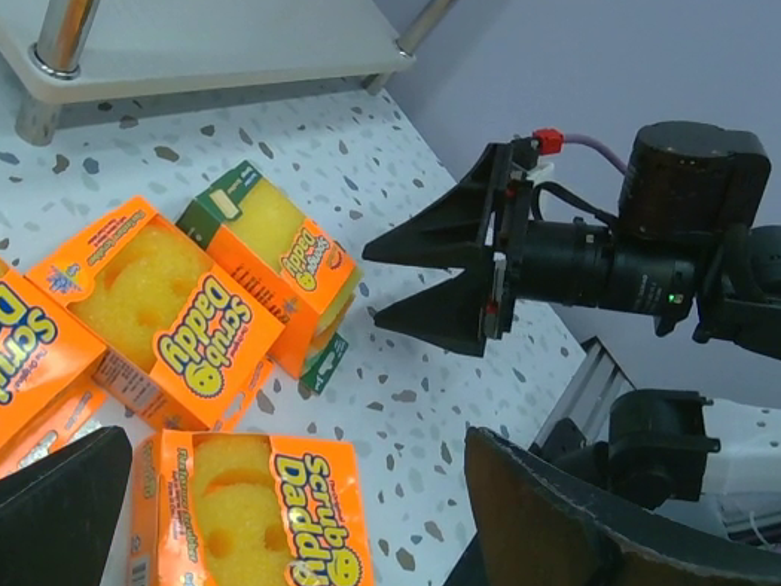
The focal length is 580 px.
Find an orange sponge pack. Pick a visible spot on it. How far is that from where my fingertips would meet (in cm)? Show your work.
Where the fingertips would meet: at (294, 438), depth ≈ 14.8 cm
Orange sponge pack: at (249, 530), depth ≈ 32.0 cm
Forward = object depth − fingertip depth = 32.0 − 14.8 = 17.2 cm
Right of the fingertips ≈ -3.5 cm
Down from the fingertips ≈ 7.9 cm
Distance = √(forward² + right² + down²) = √(17.2² + (-3.5)² + 7.9²) = 19.2 cm
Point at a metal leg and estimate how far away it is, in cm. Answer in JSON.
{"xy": [438, 6], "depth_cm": 64.8}
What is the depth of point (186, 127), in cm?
50.3
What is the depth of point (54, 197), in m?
0.392
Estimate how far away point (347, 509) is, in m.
0.361
